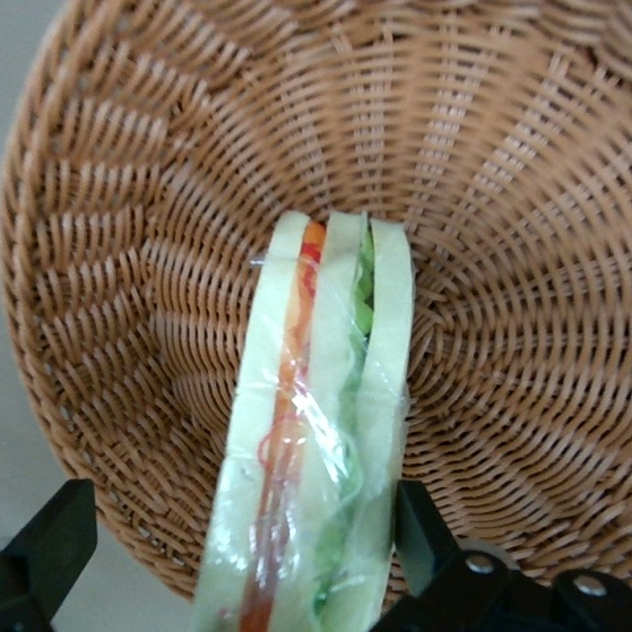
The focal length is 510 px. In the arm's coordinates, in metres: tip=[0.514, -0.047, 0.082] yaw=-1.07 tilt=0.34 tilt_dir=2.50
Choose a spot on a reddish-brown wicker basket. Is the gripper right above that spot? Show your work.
Reddish-brown wicker basket: pixel (528, 132)
Where the gripper would land: (249, 486)
Error right in the picture ≈ 0.077 m
Error up in the picture ≈ 0.108 m
Picture right, in the arm's axes = (cos(yaw), sin(yaw)) = (cos(-1.07), sin(-1.07)) = (0.480, -0.877)
Picture up, in the arm's axes = (-sin(yaw), cos(yaw)) = (0.877, 0.480)
Move = error right × picture right + error up × picture up = 0.077 × (0.480, -0.877) + 0.108 × (0.877, 0.480) = (0.132, -0.016) m
Goal = tip + move = (0.514, -0.047) + (0.132, -0.016) = (0.646, -0.063) m
Distance to move = √(0.132² + (-0.016)²) = 0.133 m
Lined up (within 0.02 m)? 0.133 ≥ 0.02, so no
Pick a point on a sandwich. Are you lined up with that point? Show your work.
Sandwich: pixel (300, 527)
Where the gripper would land: (249, 486)
Error right in the picture ≈ 0.024 m
Error up in the picture ≈ 0.010 m (measured in the arm's xy plane; from this camera angle, the point appears below the landing spot)
Picture right, in the arm's axes = (cos(yaw), sin(yaw)) = (cos(-1.07), sin(-1.07)) = (0.480, -0.877)
Picture up, in the arm's axes = (-sin(yaw), cos(yaw)) = (0.877, 0.480)
Move = error right × picture right + error up × picture up = 0.024 × (0.480, -0.877) + 0.010 × (0.877, 0.480) = (0.020, -0.016) m
Goal = tip + move = (0.514, -0.047) + (0.020, -0.016) = (0.534, -0.063) m
Distance to move = √(0.020² + (-0.016)²) = 0.026 m
Lined up (within 0.02 m)? 0.026 ≥ 0.02, so no
